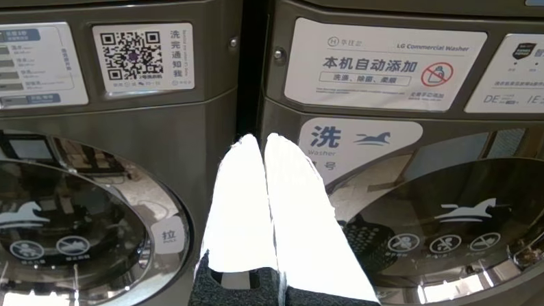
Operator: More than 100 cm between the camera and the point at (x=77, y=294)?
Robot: no
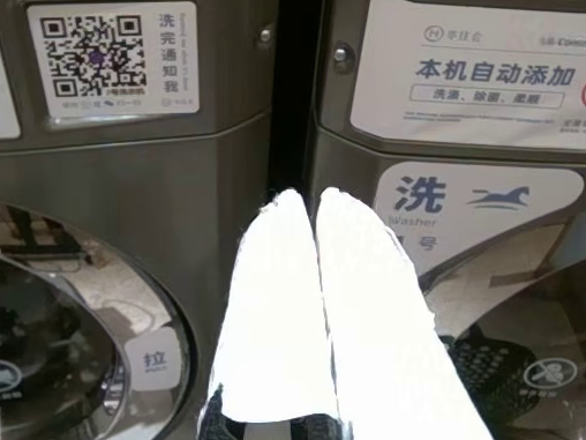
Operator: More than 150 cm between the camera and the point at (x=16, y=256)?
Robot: no
